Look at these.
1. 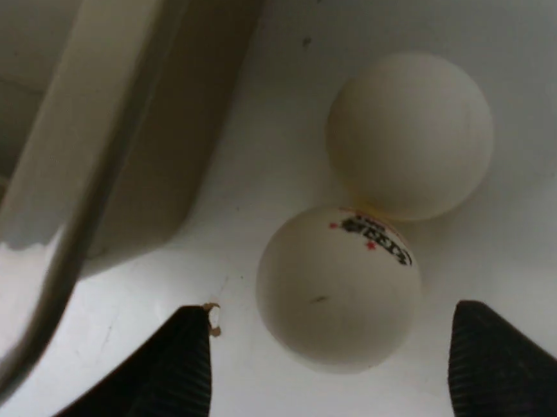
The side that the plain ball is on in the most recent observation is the right.
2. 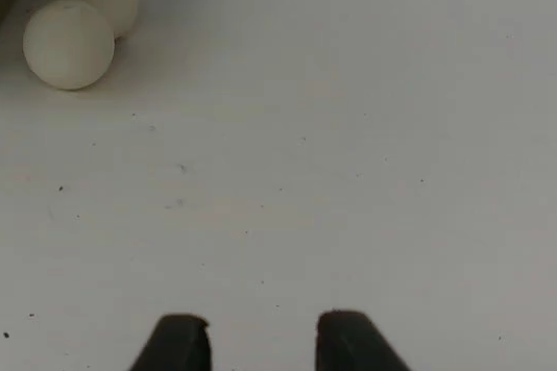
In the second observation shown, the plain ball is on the left.
